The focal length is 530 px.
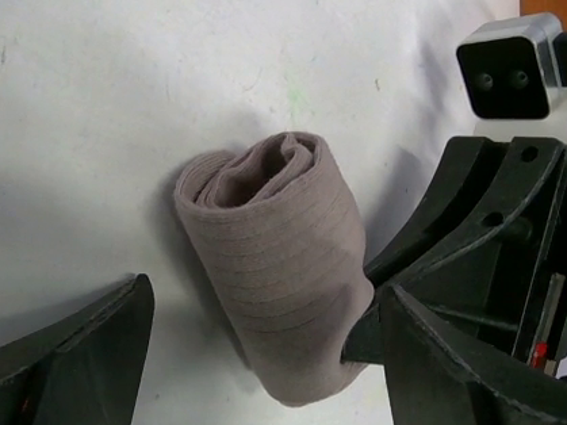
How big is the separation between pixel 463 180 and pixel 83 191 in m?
0.158

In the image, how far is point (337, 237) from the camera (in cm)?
15.5

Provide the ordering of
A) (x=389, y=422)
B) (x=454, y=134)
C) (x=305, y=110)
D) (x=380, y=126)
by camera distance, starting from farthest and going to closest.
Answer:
(x=454, y=134) > (x=389, y=422) > (x=380, y=126) > (x=305, y=110)

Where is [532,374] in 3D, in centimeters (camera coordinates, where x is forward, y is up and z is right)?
(8.5, -2.6, 4.1)

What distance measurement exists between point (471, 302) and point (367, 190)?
70 millimetres

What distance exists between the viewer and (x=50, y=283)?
130mm

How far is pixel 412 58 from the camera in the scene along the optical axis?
270 mm

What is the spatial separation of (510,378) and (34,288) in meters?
0.106

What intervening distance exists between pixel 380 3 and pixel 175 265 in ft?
0.506

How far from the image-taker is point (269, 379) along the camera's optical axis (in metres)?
0.173

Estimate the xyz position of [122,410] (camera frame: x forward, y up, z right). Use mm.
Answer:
(123, -47, -38)

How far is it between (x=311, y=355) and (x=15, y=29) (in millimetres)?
120

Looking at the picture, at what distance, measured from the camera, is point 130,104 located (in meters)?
0.143

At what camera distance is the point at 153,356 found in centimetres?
15.8

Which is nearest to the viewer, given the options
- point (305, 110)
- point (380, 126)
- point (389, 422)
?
point (305, 110)

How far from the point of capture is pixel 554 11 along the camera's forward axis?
391 mm

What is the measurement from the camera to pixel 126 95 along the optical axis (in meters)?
0.141

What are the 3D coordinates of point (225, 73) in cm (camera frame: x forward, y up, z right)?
(16.8, 4.4, -1.8)

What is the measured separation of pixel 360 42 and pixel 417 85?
0.061 meters

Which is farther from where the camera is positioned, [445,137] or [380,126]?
[445,137]

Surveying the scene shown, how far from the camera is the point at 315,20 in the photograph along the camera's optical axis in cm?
20.2

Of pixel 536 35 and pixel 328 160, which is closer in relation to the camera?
pixel 328 160
